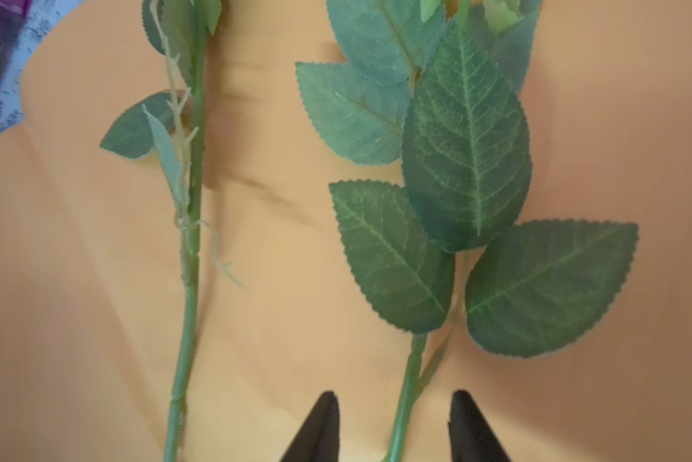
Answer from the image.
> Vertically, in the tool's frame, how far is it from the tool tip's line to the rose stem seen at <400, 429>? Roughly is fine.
down: 29 mm
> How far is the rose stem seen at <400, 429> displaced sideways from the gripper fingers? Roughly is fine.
right: 3 mm
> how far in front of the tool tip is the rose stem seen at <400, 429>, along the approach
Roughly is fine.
around 15 mm
